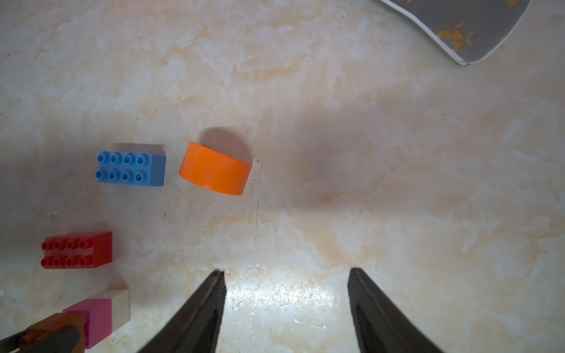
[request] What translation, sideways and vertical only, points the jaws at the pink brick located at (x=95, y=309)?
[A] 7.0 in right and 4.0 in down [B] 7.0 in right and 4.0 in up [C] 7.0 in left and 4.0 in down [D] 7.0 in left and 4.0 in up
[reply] C
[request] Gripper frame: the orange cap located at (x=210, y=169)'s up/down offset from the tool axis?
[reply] 0.5 in up.
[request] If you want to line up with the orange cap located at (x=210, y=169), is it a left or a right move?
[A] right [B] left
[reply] B
